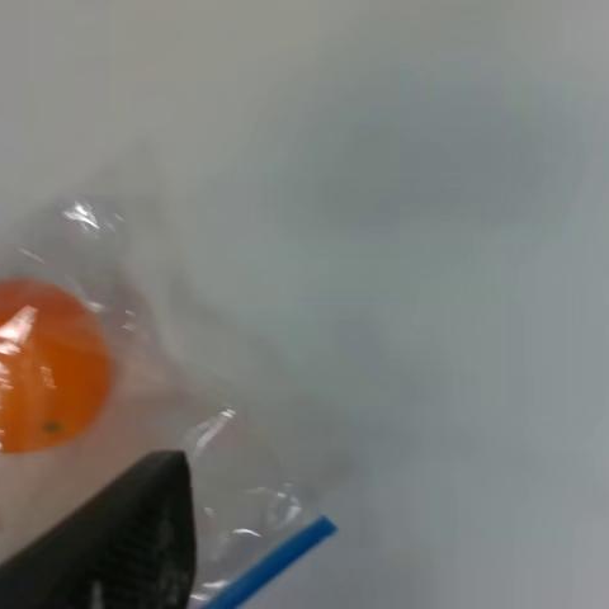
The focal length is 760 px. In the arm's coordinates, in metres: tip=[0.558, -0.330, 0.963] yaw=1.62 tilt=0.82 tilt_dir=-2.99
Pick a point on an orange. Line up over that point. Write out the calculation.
Orange: at (45, 366)
Where the gripper would land: (468, 596)
Gap right in the image: about -0.178 m
Gap up in the image: about 0.095 m
Image right, in the arm's axes = (cos(yaw), sin(yaw)) = (cos(1.62), sin(1.62)) = (-0.049, 0.999)
Image up, in the arm's axes = (-sin(yaw), cos(yaw)) = (-0.999, -0.049)
Move = gap right * image right + gap up * image up = -0.178 * (-0.049, 0.999) + 0.095 * (-0.999, -0.049) = (-0.086, -0.182) m
New position = tip + move = (0.558, -0.330) + (-0.086, -0.182) = (0.472, -0.512) m
Distance to move = sqrt((-0.086)^2 + (-0.182)^2) = 0.201 m
Lined up before the move (within 0.02 m)? 0.201 >= 0.02, so no
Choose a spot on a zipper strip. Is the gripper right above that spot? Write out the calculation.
Zipper strip: at (279, 558)
Where the gripper would land: (468, 596)
Gap right in the image: about -0.079 m
Gap up in the image: about 0.016 m
Image right, in the arm's axes = (cos(yaw), sin(yaw)) = (cos(1.62), sin(1.62)) = (-0.049, 0.999)
Image up, in the arm's axes = (-sin(yaw), cos(yaw)) = (-0.999, -0.049)
Move = gap right * image right + gap up * image up = -0.079 * (-0.049, 0.999) + 0.016 * (-0.999, -0.049) = (-0.012, -0.080) m
New position = tip + move = (0.558, -0.330) + (-0.012, -0.080) = (0.546, -0.410) m
Distance to move = sqrt((-0.012)^2 + (-0.080)^2) = 0.081 m
Lined up (within 0.02 m)? 0.081 >= 0.02, so no
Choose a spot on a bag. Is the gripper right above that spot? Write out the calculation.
Bag: at (173, 406)
Where the gripper would land: (468, 596)
Gap right in the image: about -0.133 m
Gap up in the image: about 0.085 m
Image right, in the arm's axes = (cos(yaw), sin(yaw)) = (cos(1.62), sin(1.62)) = (-0.049, 0.999)
Image up, in the arm's axes = (-sin(yaw), cos(yaw)) = (-0.999, -0.049)
Move = gap right * image right + gap up * image up = -0.133 * (-0.049, 0.999) + 0.085 * (-0.999, -0.049) = (-0.078, -0.137) m
New position = tip + move = (0.558, -0.330) + (-0.078, -0.137) = (0.480, -0.467) m
Distance to move = sqrt((-0.078)^2 + (-0.137)^2) = 0.158 m
Lined up (within 0.02 m)? 0.158 >= 0.02, so no
